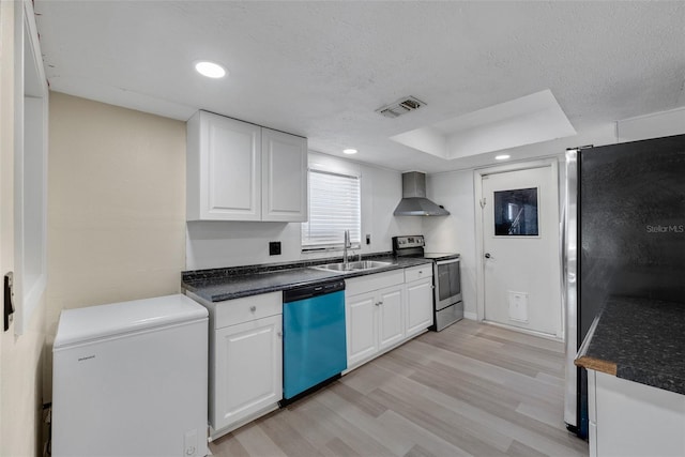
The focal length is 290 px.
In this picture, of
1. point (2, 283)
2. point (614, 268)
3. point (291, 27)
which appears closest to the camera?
point (2, 283)

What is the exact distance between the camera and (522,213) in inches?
144

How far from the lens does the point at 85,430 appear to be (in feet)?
4.46

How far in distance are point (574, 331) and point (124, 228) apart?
9.72 feet

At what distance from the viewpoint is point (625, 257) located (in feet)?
5.10

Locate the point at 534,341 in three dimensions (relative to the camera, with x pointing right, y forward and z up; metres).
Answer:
(2.18, 3.31, -1.29)

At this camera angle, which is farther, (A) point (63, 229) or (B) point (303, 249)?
(B) point (303, 249)

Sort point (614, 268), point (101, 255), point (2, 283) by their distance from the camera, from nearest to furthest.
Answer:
point (2, 283), point (614, 268), point (101, 255)

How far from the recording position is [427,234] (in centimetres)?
459

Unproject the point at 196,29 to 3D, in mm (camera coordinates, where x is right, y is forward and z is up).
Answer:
(-623, 1245, 850)

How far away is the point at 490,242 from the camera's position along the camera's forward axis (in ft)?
13.0

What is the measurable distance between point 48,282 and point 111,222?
47 cm

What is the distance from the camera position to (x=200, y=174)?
2.05 m

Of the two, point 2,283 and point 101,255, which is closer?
point 2,283

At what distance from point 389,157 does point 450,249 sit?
1.76 metres

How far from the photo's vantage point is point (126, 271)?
6.55 ft

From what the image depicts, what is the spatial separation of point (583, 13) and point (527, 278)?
318 centimetres

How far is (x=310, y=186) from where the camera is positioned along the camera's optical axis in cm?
315

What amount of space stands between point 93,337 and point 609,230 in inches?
107

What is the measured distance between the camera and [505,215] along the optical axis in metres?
3.83

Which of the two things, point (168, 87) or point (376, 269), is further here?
point (376, 269)

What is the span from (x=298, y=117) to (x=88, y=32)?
1211mm

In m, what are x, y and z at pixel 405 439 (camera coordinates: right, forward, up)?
(0.39, 1.81, -1.31)
